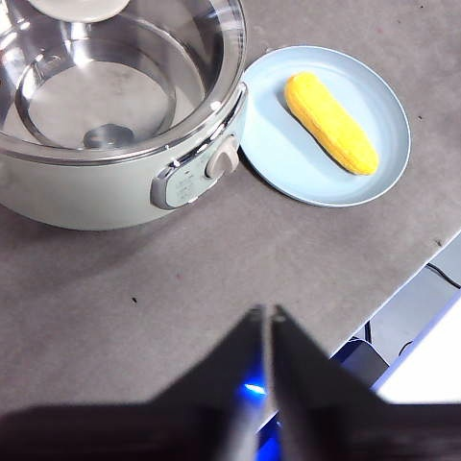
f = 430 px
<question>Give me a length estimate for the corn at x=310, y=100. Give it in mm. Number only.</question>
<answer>135</answer>
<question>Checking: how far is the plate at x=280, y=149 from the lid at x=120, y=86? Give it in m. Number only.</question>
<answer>0.169</answer>
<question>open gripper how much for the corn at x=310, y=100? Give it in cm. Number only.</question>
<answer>4.2</answer>
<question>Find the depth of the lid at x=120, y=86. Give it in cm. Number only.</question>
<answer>41.9</answer>
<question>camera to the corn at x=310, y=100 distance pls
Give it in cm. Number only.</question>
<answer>46.0</answer>
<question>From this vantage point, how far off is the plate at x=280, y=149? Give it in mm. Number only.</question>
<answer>463</answer>
